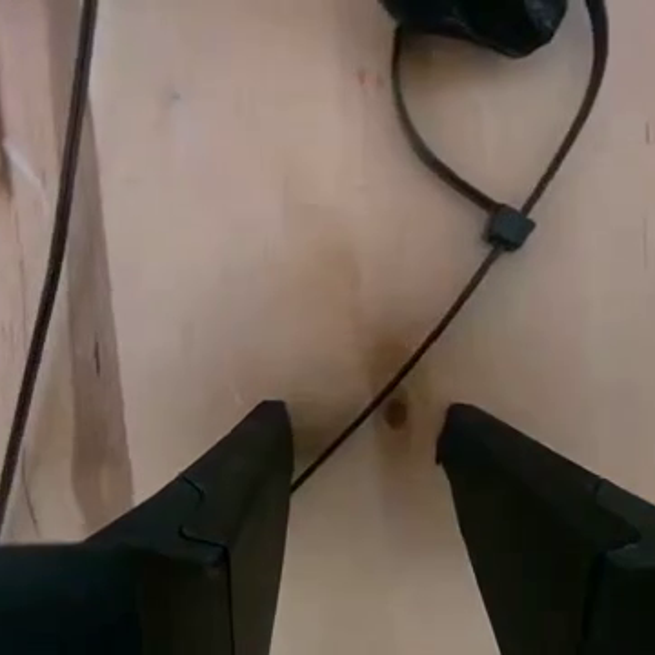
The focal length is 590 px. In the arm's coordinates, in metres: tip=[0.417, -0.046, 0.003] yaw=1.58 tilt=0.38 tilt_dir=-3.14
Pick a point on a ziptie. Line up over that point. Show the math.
Ziptie: at (510, 230)
Spot straight below the gripper: (377, 435)
Error right in the picture ≈ 0.023 m
Error up in the picture ≈ 0.037 m
Picture right, in the arm's axes = (cos(yaw), sin(yaw)) = (cos(1.58), sin(1.58)) = (-0.009, 1.000)
Picture up, in the arm's axes = (-sin(yaw), cos(yaw)) = (-1.000, -0.009)
Move = error right · picture right + error up · picture up = 0.023 · (-0.009, 1.000) + 0.037 · (-1.000, -0.009) = (-0.037, 0.023) m
New position = tip + move = (0.417, -0.046) + (-0.037, 0.023) = (0.380, -0.023) m
Length of the move = √((-0.037)² + 0.023²) = 0.044 m
Lined up before moving (within 0.02 m)? 0.044 ≥ 0.02, so no
